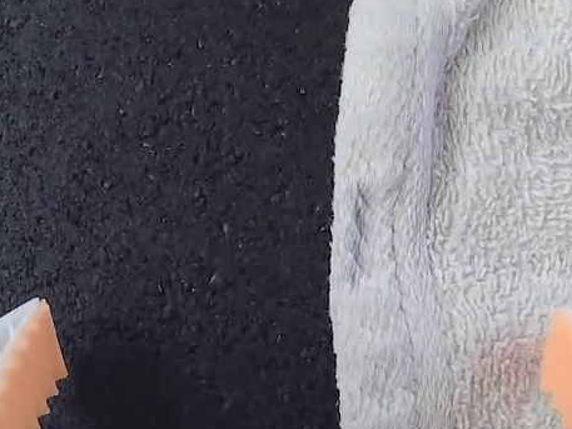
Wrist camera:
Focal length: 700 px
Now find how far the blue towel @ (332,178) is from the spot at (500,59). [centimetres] Blue towel not found.
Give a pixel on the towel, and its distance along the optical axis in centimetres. (551,145), 12.1cm
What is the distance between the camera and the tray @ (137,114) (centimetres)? Not found.
